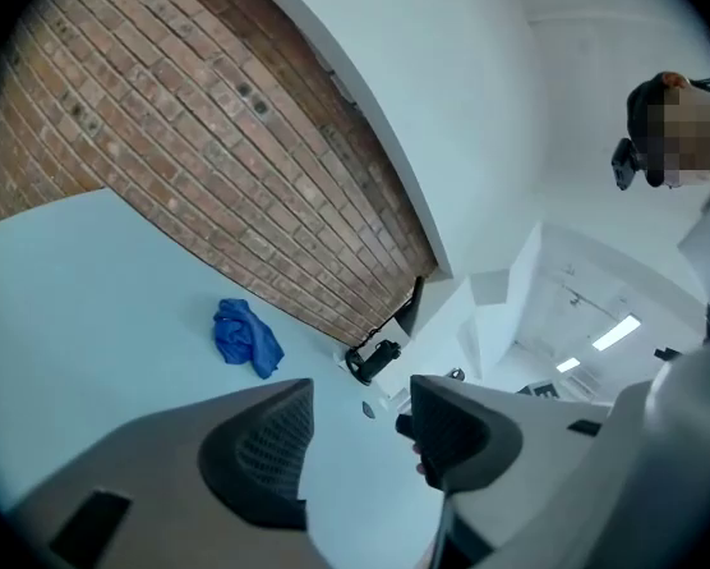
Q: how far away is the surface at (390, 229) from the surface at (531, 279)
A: 2.711 m
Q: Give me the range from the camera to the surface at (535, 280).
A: 2.246 m
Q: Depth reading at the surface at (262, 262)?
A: 0.595 m
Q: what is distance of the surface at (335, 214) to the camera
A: 0.638 m
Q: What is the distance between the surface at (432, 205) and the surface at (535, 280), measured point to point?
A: 2.920 m
